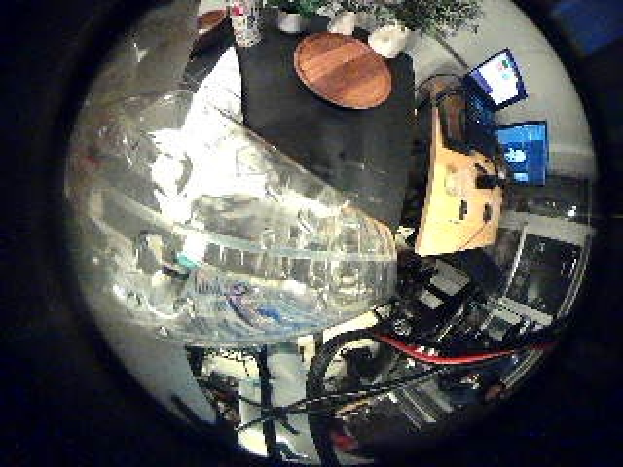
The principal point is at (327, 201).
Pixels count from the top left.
Estimate the camera's range to the surface at 316,106. No need to be exact. Use a full sentence.
The z-distance from the camera to the surface at 316,106 is 31 cm.
From this vantage point, how far off is the surface at 450,104? No need to be exact. Use a full sentence.
Measured from the camera, the surface at 450,104 is 46 cm away.
Please tell me the depth of the surface at 337,166 as seen from the camera. No need to be exact. Use a full sentence.
The distance between the lens and the surface at 337,166 is 33 cm.
Distance of the surface at 427,312 from the lens? No need to be exact. Use a full sentence.
The range from the camera to the surface at 427,312 is 54 cm.
whether the surface at 448,199 is farther from the viewer than the surface at 238,111
Write 1 for yes and 0 for no.
1
